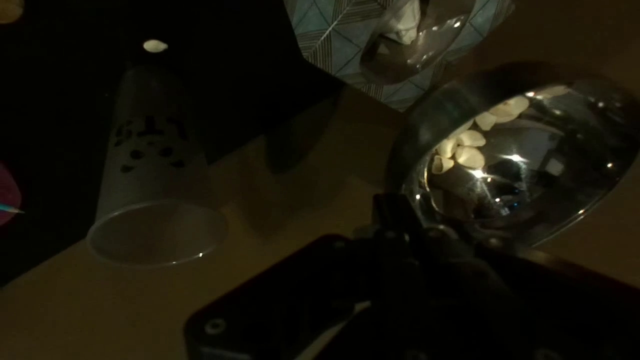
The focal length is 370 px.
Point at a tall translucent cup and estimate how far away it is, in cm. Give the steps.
Pixel: (158, 226)
Edge pixels: (150, 264), (186, 95)
Size in pixels = sqrt((186 - 150)^2 + (264 - 95)^2) = 173 px
True size: about 16.3 cm
Distance = focal length * true size / size in pixels = 370 * 16.3 / 173 = 34.9 cm
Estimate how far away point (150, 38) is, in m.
0.336
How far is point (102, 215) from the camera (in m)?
0.245
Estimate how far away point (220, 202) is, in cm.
47.0
